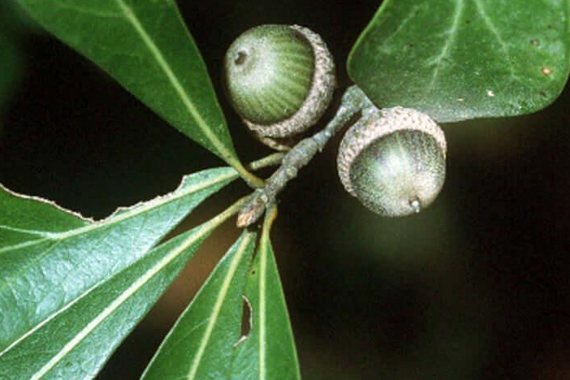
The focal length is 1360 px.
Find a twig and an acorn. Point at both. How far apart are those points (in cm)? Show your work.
Twig: at (303, 156), depth: about 15.1 cm
Acorn: at (278, 81), depth: about 15.0 cm
Difference across the image: about 0.9 cm
Depth difference = 15.1 - 15.0 = 0.1 cm
Total distance = sqrt(difference across the image^2 + depth difference^2) = sqrt(0.9^2 + 0.1^2) = 0.9 cm
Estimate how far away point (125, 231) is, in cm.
15.0
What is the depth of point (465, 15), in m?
0.131
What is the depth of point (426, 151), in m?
0.149
